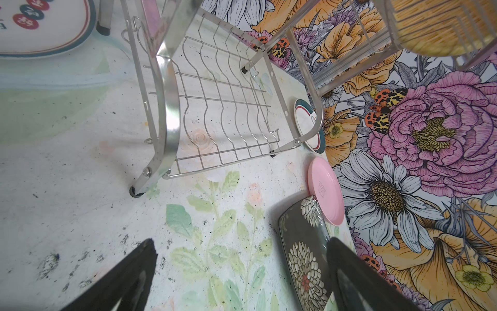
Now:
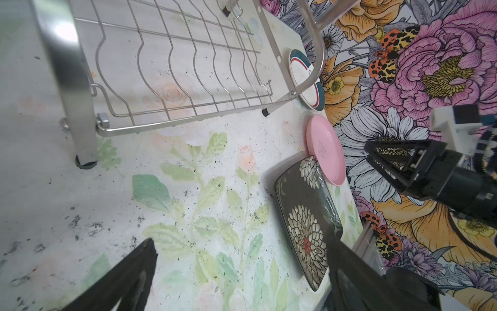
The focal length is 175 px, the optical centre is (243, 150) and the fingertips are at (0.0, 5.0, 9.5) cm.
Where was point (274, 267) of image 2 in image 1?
[274, 300]
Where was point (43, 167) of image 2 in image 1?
[109, 194]
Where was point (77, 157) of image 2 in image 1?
[132, 188]
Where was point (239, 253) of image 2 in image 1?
[244, 282]
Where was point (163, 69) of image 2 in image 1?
[194, 118]
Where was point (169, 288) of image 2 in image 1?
[186, 306]
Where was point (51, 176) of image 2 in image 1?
[113, 202]
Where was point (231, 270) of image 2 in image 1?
[236, 298]
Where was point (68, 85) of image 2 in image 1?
[167, 155]
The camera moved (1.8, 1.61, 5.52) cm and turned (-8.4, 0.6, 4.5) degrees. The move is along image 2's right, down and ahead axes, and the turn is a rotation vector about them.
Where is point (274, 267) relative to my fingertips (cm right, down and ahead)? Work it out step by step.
Same point in image 1: (274, 300)
Lens distortion: small
Corrected for the turn = (274, 300) rotated by (8.4, -0.6, -4.5) degrees = (279, 258)
Shift in y = 258 - 267 = -9 px, too small to triangulate
Estimated depth ≈ 28.7 cm
Right of the camera ≈ 5.1 cm
Down from the camera ≈ 18.0 cm
From the fingertips = (right, down, depth) - fingertips = (5.1, 18.0, 28.7) - (0.0, 5.0, 9.5) = (5.1, 13.0, 19.2) cm
Would closing now pinch that exact spot? no
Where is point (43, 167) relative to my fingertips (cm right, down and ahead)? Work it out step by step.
Same point in image 1: (109, 194)
Lens distortion: small
Corrected for the turn = (109, 194) rotated by (8.4, -0.6, -4.5) degrees = (113, 178)
Shift in x = 113 - 43 = 70 px
Pixels from centre = 113 - 243 = -130 px
Depth = (focal length * move right - pixels from centre * move ahead) / shift = (175 * 1.8 - (-130) * 5.52) / 70 = (315 - (-717.6)) / 70 = 1032.6 / 70 = 14.8 cm
Right of the camera ≈ -17.0 cm
Down from the camera ≈ 1.3 cm
From the fingertips = (right, down, depth) - fingertips = (-17.0, 1.3, 14.8) - (0.0, 5.0, 9.5) = (-17.0, -3.7, 5.3) cm
Would closing now pinch that exact spot? no
